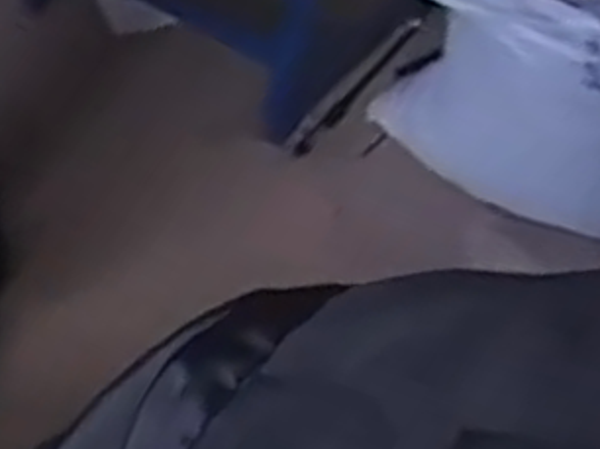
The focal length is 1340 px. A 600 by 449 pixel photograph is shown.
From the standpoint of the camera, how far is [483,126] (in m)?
1.71

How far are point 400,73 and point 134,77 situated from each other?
39.4 centimetres

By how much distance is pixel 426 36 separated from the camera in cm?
193.0

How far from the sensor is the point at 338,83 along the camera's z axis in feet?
6.40

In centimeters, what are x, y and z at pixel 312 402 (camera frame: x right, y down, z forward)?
(0.2, 3.3, 25.0)

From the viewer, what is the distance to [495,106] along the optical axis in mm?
1700

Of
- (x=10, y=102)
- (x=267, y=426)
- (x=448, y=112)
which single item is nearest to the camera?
(x=267, y=426)

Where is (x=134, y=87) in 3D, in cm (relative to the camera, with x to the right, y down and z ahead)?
(-24.8, -20.6, 199.3)

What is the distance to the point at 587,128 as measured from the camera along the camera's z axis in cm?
165.7

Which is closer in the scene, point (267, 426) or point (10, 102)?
point (267, 426)

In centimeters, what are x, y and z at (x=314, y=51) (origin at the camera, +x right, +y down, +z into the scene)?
(2.1, -25.2, 196.9)

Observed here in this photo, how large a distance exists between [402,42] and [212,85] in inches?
11.16

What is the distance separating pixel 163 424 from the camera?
0.26 m

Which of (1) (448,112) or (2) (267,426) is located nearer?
(2) (267,426)

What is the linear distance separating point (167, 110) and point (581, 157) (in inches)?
25.68

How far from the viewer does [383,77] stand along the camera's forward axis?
191.2 centimetres

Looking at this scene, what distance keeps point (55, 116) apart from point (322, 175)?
51.2cm

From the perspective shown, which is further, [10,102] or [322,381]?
[10,102]

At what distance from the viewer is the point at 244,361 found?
259 mm

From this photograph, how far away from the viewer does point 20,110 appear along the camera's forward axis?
2.03 m

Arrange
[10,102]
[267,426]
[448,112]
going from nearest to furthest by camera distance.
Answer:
1. [267,426]
2. [448,112]
3. [10,102]

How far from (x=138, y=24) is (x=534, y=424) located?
172.5 cm

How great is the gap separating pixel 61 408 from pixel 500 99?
0.66 meters
